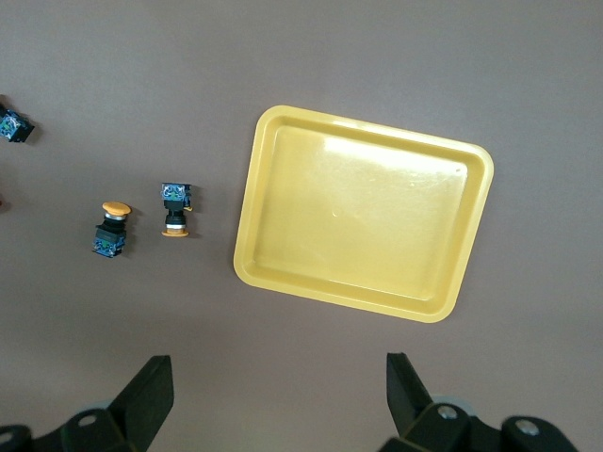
Tell me the width of the yellow tray at <361, 214> in the real world. Report lengths in cm.
33.0 cm
What's the depth of the yellow tray at <361, 214> in this frame (cm)?
54.3 cm
